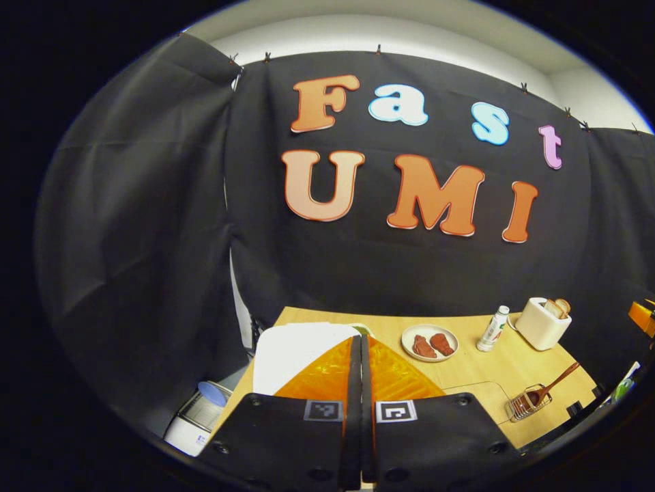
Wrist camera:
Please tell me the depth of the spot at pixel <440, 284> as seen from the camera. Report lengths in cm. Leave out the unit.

82.9

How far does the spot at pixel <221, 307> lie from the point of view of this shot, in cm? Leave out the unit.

93.3

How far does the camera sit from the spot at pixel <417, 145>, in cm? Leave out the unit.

69.0

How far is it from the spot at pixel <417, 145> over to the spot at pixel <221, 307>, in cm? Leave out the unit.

116.5

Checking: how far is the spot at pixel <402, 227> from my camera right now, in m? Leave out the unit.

0.797

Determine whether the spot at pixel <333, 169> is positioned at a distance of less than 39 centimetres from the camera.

No.

